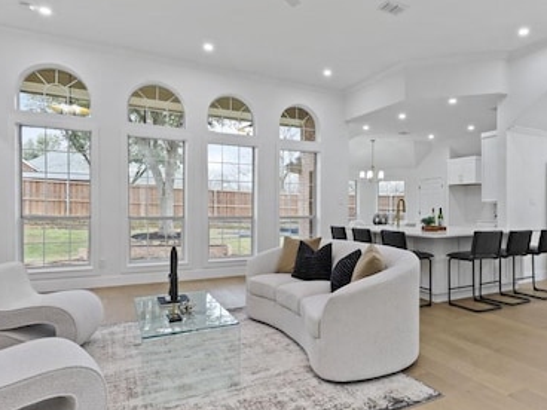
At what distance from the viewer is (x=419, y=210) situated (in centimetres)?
1084

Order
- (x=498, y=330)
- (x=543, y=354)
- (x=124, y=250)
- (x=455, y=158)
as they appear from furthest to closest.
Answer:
(x=455, y=158) → (x=124, y=250) → (x=498, y=330) → (x=543, y=354)

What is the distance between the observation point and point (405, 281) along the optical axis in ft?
9.06

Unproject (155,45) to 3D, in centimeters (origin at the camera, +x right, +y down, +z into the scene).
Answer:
(-166, -233, 628)

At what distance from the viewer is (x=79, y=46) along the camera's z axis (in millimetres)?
6317

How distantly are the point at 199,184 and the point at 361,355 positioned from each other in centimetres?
479

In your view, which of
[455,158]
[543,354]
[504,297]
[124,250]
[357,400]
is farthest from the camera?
[455,158]

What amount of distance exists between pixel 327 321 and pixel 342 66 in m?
5.03

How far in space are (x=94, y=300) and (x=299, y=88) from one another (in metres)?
5.24

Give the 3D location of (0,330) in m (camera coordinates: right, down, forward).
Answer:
(-1.97, 0.93, 3.35)

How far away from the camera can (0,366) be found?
2.26 metres

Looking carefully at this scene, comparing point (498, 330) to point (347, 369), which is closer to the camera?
point (347, 369)

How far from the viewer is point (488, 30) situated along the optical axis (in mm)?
4935

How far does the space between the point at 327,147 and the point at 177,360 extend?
5509 millimetres

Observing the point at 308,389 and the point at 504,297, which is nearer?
the point at 308,389

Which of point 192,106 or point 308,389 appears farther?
point 192,106

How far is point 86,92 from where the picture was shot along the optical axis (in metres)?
6.41

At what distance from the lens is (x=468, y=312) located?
172 inches

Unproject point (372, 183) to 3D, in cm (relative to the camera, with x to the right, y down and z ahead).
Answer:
(323, -69, 1258)

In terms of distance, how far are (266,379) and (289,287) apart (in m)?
0.97

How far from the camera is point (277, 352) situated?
331 centimetres

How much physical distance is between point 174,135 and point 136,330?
11.6 feet

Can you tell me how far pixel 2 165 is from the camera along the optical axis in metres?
6.01
